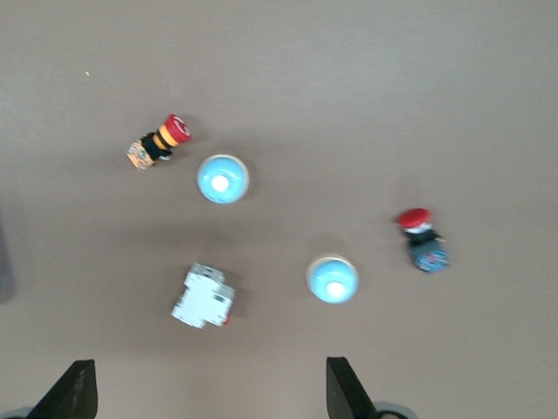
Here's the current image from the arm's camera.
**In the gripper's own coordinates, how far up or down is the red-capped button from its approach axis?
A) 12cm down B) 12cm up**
B)

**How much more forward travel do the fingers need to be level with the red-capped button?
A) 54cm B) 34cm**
B)

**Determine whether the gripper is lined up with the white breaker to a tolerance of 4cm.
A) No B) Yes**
A)

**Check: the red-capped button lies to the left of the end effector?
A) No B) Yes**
B)

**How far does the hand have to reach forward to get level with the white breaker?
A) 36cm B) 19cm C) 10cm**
A)

